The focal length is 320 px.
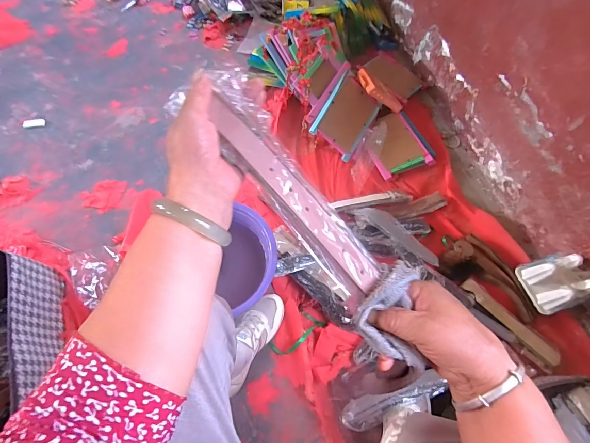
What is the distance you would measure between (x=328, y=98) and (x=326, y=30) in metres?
0.281

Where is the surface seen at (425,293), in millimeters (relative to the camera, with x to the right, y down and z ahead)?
(116, 64, 286)

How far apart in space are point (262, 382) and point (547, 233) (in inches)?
32.28

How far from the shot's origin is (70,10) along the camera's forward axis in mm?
1321

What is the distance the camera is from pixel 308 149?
3.329 ft

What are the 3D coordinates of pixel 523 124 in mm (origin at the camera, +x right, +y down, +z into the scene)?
(592, -250, 831)

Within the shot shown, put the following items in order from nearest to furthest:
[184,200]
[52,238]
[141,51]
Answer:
[184,200] < [52,238] < [141,51]

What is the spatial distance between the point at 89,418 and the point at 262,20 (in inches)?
55.85

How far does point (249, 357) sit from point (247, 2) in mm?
1265

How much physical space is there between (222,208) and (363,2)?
1.296 meters

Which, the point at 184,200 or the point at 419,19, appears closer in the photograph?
the point at 184,200

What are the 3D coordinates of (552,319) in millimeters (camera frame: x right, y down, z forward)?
(628, 240, 785)

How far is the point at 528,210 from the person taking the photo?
894 mm

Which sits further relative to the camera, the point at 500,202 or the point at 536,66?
the point at 500,202

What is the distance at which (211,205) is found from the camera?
28.1cm

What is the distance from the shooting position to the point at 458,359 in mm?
255

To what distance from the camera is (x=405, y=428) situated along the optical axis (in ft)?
1.995

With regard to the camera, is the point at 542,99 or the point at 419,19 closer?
the point at 542,99

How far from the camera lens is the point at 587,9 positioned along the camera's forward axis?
63.8cm

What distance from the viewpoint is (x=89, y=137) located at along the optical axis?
1.006 m

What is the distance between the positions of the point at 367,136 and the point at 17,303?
0.946m

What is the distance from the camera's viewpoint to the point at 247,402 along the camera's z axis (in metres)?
0.712

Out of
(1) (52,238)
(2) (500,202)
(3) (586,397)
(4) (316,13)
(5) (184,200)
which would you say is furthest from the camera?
(4) (316,13)
